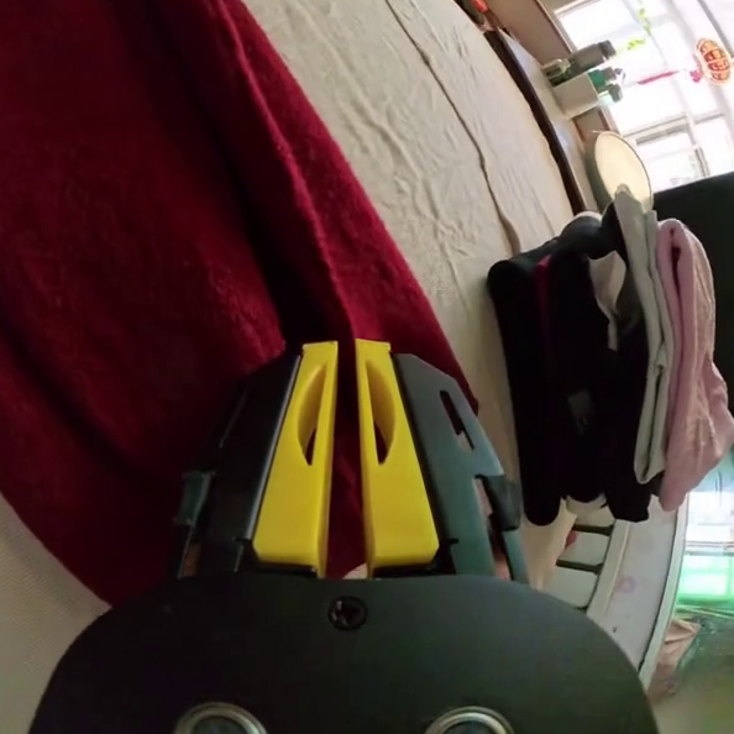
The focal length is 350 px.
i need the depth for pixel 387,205 281 millimetres
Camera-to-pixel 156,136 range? 127 millimetres
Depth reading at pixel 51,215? 99 millimetres
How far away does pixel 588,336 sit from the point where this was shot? 336 millimetres
